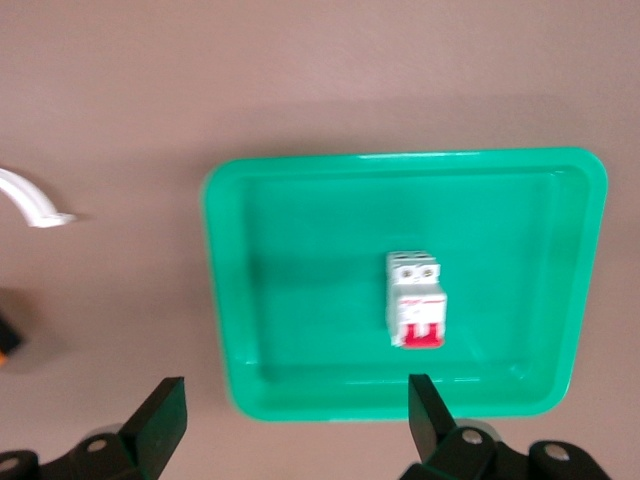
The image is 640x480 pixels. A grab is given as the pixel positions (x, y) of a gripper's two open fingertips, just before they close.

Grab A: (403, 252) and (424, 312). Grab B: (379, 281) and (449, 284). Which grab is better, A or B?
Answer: B

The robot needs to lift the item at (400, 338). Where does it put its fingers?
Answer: [[380, 298], [447, 297]]

